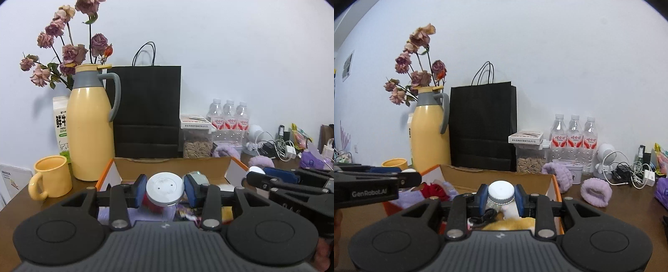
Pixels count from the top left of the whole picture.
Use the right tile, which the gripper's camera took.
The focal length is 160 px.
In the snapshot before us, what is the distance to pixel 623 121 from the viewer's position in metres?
0.494

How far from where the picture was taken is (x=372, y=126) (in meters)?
0.917

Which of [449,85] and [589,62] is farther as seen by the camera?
[449,85]

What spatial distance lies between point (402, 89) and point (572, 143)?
71.2 cm

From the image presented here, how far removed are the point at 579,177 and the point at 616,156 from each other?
8.75 inches

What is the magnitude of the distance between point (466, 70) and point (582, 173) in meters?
0.670

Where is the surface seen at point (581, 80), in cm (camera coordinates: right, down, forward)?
(32.0, -28.1, 51.2)

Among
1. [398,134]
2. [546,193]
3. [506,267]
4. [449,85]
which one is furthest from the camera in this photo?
[398,134]

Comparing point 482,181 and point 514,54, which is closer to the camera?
point 482,181

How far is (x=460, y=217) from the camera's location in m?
0.070

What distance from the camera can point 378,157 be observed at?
958 mm

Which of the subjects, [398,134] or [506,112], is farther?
[398,134]

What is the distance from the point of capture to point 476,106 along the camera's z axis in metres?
0.548

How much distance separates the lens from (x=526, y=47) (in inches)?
21.23

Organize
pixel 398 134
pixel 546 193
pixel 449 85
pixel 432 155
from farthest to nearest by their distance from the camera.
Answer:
pixel 398 134
pixel 449 85
pixel 432 155
pixel 546 193

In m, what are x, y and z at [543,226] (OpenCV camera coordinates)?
(0.019, 0.034, 0.062)

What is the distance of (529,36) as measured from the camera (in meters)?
0.521

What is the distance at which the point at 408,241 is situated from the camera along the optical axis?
44 millimetres

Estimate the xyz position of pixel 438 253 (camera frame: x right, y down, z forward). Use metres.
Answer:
(-0.022, 0.036, 0.043)

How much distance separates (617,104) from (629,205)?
0.411m

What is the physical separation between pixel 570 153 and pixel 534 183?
24.4 centimetres

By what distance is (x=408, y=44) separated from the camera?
430mm

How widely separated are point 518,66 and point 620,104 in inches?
18.11
